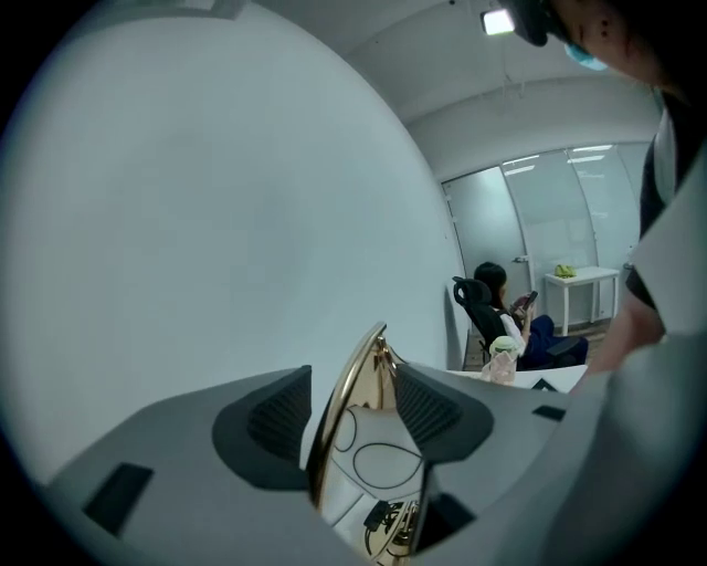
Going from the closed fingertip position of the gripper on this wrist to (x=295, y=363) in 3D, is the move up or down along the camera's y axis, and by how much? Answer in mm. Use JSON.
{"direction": "down", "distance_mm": 51}

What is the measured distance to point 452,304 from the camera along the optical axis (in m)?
1.184

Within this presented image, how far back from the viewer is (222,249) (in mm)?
152

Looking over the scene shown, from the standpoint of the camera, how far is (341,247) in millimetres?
314

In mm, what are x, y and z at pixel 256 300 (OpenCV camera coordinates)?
(-113, 20, 176)

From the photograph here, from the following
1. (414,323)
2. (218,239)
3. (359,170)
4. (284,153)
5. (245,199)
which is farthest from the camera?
(414,323)

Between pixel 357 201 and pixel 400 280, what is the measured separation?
10.20 inches

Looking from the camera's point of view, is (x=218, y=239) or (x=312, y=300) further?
(x=312, y=300)

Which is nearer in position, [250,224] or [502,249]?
[250,224]

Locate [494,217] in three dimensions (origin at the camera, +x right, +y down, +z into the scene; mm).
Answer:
(2121, -1000, 1996)

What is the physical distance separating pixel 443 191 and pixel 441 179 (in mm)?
203

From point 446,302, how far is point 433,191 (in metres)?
1.212

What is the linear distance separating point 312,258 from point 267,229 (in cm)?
7.9

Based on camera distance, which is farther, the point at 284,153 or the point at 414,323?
the point at 414,323

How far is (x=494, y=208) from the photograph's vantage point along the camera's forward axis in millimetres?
1961

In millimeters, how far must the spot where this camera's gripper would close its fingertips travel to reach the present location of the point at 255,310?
138

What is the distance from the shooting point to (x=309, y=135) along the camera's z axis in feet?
0.952

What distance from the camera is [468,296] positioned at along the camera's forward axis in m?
0.847

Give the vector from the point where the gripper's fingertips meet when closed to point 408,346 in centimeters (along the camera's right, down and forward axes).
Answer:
(15.3, 13.8, 36.1)

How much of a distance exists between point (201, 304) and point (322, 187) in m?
0.281

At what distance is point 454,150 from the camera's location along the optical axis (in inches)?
77.94

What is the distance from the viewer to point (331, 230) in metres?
0.300

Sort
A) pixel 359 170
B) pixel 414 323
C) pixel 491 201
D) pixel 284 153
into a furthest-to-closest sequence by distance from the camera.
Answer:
pixel 491 201, pixel 414 323, pixel 359 170, pixel 284 153

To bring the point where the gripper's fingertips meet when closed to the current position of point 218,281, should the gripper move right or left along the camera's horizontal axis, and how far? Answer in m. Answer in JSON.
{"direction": "left", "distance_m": 0.150}

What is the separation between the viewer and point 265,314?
18.1 cm

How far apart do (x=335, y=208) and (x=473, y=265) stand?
2.782 m

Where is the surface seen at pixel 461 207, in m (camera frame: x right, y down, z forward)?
(1.654, -1.178, 2.200)
